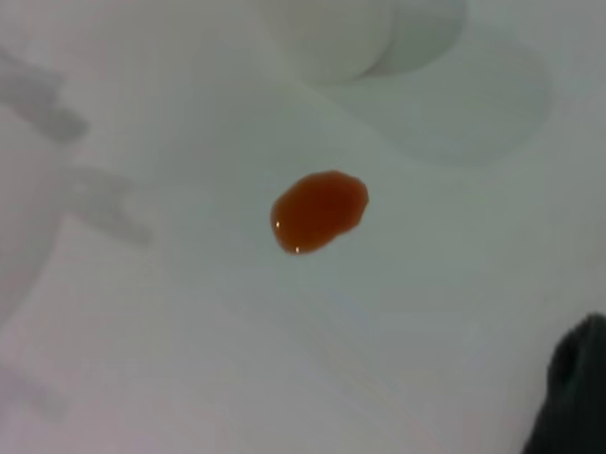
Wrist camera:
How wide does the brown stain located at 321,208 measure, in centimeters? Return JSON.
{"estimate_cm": 4.0}

